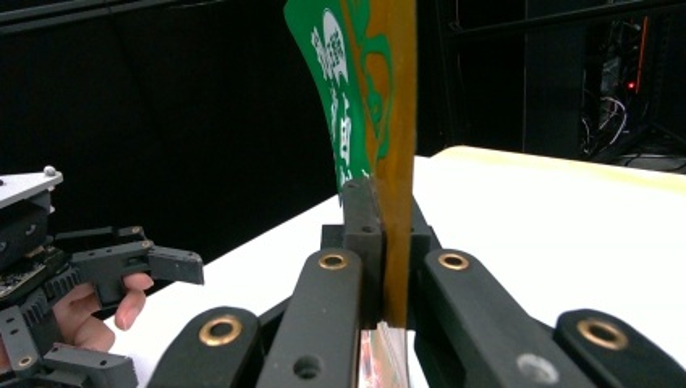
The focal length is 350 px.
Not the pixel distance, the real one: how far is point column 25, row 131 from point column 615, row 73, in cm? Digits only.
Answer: 203.4
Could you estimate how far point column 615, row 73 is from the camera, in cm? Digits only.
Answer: 147.1
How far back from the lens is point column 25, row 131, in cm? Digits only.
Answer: 81.2
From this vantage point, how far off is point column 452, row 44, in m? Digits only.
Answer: 1.285
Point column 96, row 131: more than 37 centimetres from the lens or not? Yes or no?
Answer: Yes.
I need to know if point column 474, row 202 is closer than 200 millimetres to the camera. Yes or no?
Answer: No.
